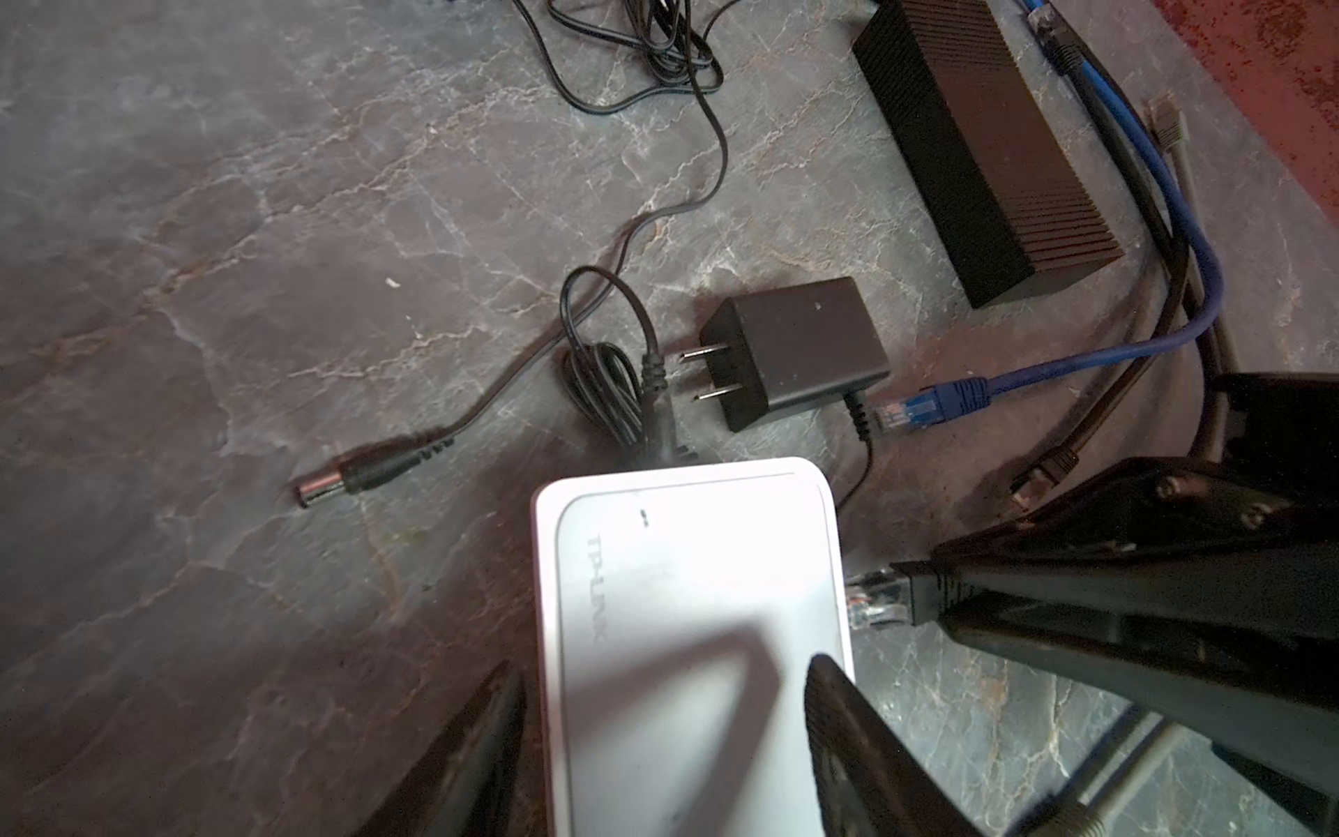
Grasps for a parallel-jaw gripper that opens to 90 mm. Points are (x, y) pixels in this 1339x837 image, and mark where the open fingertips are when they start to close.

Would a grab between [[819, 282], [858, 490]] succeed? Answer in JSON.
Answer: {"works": true}

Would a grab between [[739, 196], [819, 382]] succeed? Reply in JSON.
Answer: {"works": false, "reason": "finger_hits_object"}

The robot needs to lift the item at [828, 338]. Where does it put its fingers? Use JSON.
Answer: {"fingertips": [[766, 279], [780, 467]]}

